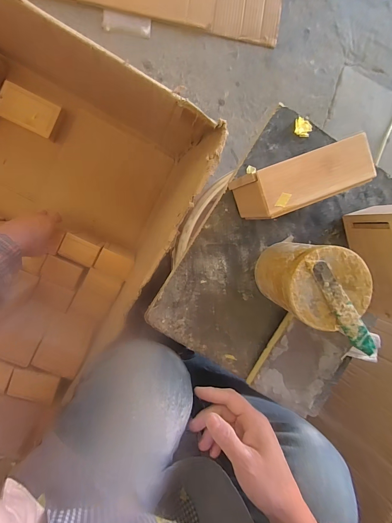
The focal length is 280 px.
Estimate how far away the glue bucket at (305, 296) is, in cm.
31.5
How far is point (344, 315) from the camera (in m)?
0.26
